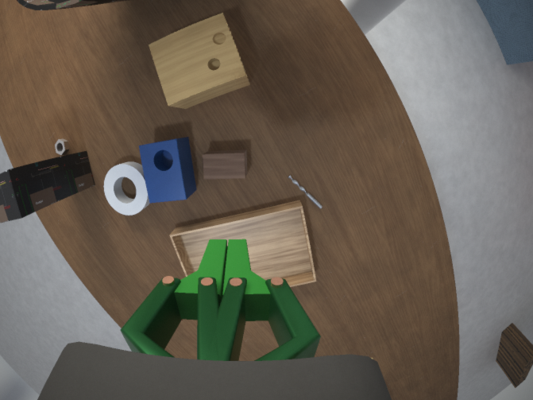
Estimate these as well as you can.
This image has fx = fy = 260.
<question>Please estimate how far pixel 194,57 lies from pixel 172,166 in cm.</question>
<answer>10.5</answer>
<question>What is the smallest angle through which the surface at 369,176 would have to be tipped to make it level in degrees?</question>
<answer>0</answer>
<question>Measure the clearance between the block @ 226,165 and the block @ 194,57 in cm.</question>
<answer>5.3</answer>
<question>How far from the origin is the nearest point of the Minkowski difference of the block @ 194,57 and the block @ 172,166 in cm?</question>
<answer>3.1</answer>
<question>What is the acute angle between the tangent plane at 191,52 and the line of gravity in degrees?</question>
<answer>90</answer>
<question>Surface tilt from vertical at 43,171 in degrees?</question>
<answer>0</answer>
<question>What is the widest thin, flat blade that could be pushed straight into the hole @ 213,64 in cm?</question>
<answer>1.1</answer>
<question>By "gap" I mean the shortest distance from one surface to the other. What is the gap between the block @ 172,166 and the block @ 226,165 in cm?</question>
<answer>1.8</answer>
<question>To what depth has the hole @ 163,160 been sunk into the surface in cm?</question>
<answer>2.1</answer>
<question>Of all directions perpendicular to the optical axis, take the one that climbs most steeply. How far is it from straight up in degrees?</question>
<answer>74</answer>
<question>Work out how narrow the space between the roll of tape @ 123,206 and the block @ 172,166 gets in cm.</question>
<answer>1.0</answer>
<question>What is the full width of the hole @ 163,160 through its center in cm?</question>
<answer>2.1</answer>
